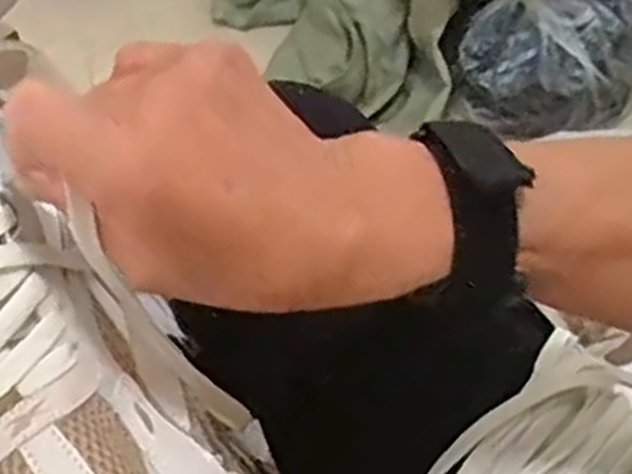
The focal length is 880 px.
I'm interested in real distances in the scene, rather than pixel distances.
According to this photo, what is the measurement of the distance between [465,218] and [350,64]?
875mm

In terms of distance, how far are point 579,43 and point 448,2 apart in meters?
0.16

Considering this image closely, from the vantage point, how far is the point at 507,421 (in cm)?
41.5

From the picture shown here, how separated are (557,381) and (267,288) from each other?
0.681 feet

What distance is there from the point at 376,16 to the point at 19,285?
92.8 centimetres

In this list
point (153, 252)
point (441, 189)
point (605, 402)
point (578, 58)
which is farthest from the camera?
point (578, 58)

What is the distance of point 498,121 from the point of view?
1.12 metres

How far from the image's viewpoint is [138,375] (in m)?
0.32

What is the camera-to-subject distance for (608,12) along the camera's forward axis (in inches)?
42.35

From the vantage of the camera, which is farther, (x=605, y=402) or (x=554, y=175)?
(x=605, y=402)

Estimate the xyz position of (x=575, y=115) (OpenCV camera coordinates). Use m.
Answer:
(0.307, -0.144, 1.093)

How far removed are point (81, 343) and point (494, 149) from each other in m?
0.15

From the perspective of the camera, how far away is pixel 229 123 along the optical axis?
26.4 cm

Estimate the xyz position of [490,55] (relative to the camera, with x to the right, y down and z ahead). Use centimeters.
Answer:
(20.8, -22.0, 109.8)

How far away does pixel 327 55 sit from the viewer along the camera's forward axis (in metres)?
1.15

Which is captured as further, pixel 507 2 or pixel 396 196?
pixel 507 2

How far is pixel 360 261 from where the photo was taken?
10.97 inches

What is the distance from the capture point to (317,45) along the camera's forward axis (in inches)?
45.18

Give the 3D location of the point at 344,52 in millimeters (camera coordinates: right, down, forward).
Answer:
(35, -234, 1134)

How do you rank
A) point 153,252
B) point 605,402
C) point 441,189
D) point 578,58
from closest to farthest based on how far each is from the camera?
1. point 153,252
2. point 441,189
3. point 605,402
4. point 578,58

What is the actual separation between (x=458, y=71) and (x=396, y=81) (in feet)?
0.26

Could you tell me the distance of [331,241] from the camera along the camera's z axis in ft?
0.90
